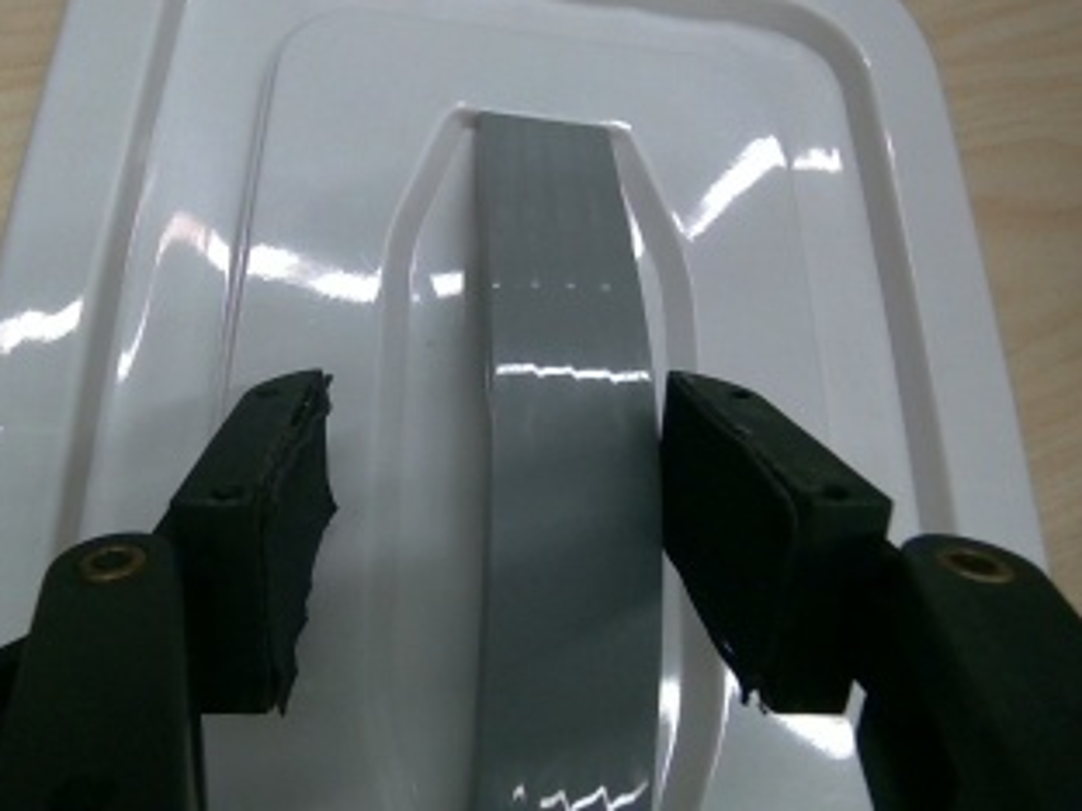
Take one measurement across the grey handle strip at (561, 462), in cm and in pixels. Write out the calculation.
Real size ≈ 2.1 cm
Edges: (492, 462), (655, 463)
Apparent size = sqrt((655 - 492)^2 + (463 - 462)^2) = 163 px
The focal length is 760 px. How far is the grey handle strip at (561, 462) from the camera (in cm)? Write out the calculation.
Distance = focal length * real size / apparent size = 760 * 2.1 / 163 = 9.8 cm
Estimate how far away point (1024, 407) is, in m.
0.150
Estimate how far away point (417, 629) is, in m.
0.121
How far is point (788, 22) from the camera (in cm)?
16.8
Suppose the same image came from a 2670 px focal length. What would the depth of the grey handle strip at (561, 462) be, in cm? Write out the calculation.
Distance = focal length * real size / apparent size = 2670 * 2.1 / 163 = 34.4 cm
